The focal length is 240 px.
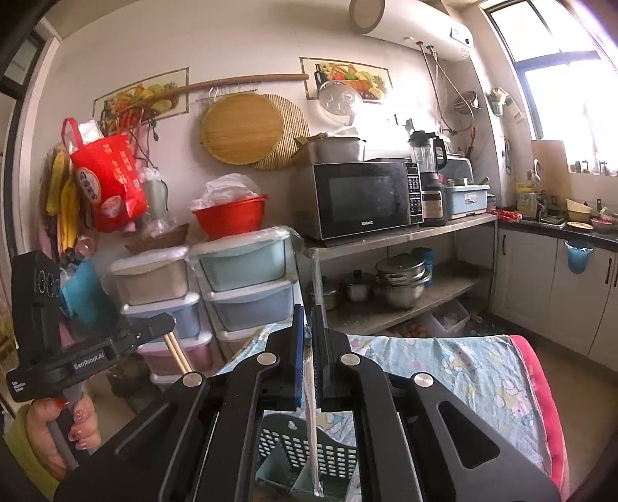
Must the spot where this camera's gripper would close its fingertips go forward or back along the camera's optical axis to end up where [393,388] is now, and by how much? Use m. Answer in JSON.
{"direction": "back", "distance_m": 0.065}

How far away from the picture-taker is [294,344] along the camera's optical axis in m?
0.09

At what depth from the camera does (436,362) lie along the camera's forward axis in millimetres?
440

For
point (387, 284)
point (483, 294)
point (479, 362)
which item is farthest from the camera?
point (483, 294)

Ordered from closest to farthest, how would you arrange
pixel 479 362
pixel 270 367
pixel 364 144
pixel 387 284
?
pixel 270 367, pixel 479 362, pixel 364 144, pixel 387 284

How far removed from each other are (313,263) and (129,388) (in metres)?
1.02

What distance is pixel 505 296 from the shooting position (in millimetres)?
1059

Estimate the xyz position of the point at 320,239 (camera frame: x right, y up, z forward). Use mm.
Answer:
(46, 47, 788)

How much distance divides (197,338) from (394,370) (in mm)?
675

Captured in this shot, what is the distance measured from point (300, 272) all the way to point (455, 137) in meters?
1.47

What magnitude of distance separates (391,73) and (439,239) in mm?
1138

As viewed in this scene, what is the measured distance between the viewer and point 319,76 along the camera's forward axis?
100.1cm

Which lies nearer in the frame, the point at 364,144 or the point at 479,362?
the point at 479,362

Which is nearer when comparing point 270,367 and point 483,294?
point 270,367

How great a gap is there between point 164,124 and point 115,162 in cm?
32.3

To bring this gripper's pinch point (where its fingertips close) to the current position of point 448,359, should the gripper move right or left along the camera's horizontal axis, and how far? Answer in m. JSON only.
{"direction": "right", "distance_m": 0.325}

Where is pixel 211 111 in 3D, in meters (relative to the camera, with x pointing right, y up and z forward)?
(-0.430, 0.646, 0.874)

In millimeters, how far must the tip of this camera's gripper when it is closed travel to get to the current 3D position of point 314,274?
638

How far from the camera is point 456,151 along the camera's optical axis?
1331 millimetres

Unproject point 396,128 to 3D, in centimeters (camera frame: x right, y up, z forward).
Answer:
(52.6, 73.1, 117.7)

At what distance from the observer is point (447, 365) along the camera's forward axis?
0.42 m

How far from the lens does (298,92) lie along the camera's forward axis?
99.2 cm

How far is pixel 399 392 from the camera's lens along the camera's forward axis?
63 millimetres

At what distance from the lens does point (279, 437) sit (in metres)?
0.24

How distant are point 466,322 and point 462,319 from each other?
51mm

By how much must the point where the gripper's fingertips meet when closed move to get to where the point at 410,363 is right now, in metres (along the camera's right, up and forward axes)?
(0.236, -0.214, 0.336)

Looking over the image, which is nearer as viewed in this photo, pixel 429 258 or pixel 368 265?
pixel 429 258
